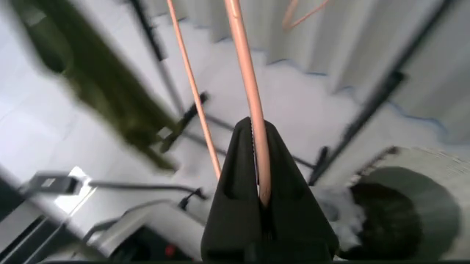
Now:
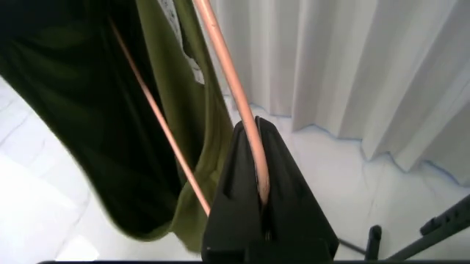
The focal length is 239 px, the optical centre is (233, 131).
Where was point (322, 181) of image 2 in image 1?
[286, 110]
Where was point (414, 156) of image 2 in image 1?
[369, 89]
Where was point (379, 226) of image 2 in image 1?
[326, 147]
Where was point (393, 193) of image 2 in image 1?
[347, 121]
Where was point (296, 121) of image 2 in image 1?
[268, 57]
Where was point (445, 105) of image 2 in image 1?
[397, 38]
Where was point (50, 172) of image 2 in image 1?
[34, 97]
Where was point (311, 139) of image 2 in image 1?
[282, 73]
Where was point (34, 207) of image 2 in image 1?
[23, 127]
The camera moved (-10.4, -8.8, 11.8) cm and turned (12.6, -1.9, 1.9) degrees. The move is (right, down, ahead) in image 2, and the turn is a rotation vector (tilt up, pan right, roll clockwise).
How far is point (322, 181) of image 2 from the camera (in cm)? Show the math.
In image 1: (286, 110)
Lens distortion: small
Corrected for the turn = (286, 110) rotated by (-12.6, 1.9, -1.9) degrees = (295, 161)
Parallax in x = 295 - 322 = -27 px
Pixels from centre = 295 - 233 = 62 px
Depth = (focal length * move right - pixels from centre * move ahead) / parallax = (239 * (-10.4) - 62 * 11.8) / (-27) = (-2485.6 - 731.6) / (-27) = -3217.2 / (-27) = 119.2 cm
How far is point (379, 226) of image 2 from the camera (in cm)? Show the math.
In image 1: (326, 147)
Lens distortion: small
Corrected for the turn = (326, 147) rotated by (-12.6, 1.9, -1.9) degrees = (341, 199)
Parallax in x = 341 - 379 = -38 px
Pixels from centre = 341 - 233 = 108 px
Depth = (focal length * move right - pixels from centre * move ahead) / parallax = (239 * (-10.4) - 108 * 11.8) / (-38) = (-2485.6 - 1274.4) / (-38) = -3760 / (-38) = 98.9 cm
